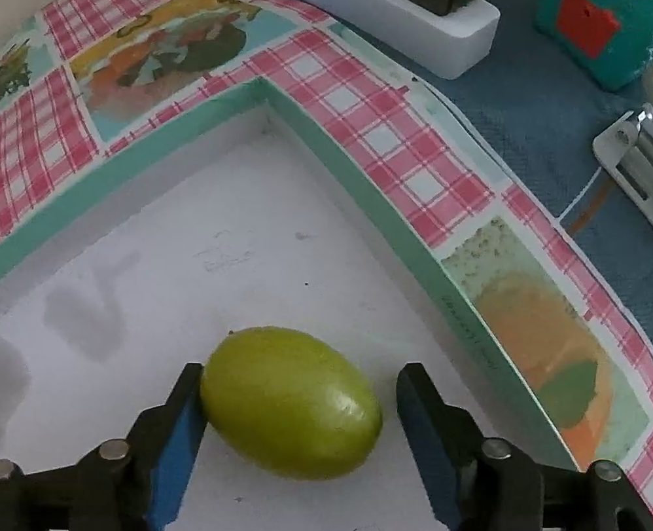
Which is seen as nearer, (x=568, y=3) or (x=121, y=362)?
(x=121, y=362)

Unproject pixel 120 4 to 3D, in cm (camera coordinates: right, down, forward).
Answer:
(-14.9, -19.5, 22.3)

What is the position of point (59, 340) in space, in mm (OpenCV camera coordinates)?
(-107, 30, 134)

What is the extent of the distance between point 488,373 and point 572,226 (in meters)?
0.084

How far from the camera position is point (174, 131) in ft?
0.441

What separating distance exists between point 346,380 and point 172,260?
0.082 m

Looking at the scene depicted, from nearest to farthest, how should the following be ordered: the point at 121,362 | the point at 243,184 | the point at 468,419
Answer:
1. the point at 468,419
2. the point at 121,362
3. the point at 243,184

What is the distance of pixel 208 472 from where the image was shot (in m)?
0.118

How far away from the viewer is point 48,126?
0.173 meters

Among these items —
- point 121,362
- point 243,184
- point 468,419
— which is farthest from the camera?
point 243,184

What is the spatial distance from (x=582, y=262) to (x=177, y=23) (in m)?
0.255

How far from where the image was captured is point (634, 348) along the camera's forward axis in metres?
0.131

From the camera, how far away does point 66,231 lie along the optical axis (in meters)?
0.134

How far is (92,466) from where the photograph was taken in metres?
0.064

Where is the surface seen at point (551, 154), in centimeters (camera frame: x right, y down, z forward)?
(10.7, -5.2, 16.3)

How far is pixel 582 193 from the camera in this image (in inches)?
6.12

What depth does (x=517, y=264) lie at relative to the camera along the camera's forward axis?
145 mm

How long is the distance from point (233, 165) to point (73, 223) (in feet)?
0.227

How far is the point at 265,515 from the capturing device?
11.3cm

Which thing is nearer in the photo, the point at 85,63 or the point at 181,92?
the point at 181,92

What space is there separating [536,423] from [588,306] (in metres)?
0.065

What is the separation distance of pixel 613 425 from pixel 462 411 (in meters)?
0.090
